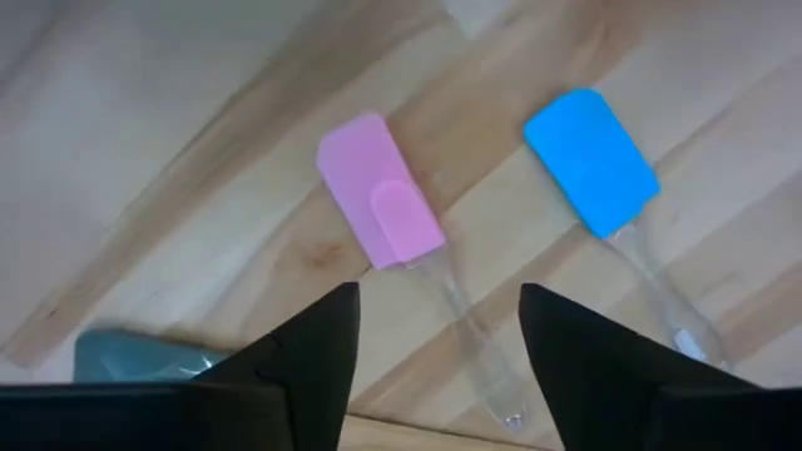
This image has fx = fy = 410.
The pink spatula at 379,192: nearer than 130 mm to the end effector's fingertips?
a: No b: Yes
-> b
The blue spatula at 589,159: nearer than 200 mm to the end effector's fingertips?
a: Yes b: No
-> a
